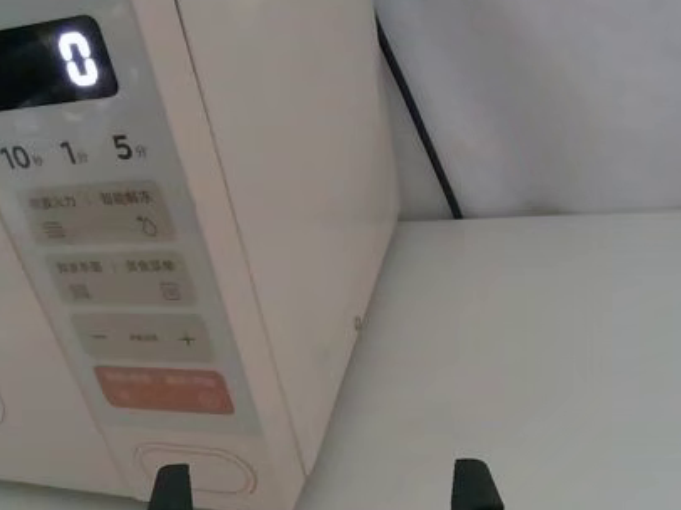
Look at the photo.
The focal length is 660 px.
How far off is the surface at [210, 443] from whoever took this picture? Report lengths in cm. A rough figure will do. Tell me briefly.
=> Approximately 27 cm.
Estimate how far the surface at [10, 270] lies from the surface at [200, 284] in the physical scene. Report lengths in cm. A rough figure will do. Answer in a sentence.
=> They're about 8 cm apart.
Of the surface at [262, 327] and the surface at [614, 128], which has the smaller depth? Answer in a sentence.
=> The closer one is the surface at [262, 327].
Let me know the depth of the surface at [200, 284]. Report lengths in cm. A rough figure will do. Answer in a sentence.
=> It's 23 cm away.
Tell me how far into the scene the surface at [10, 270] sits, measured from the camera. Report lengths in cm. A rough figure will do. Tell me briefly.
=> Estimated at 25 cm.
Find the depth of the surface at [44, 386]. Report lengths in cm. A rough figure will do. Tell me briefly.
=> About 28 cm from the camera.
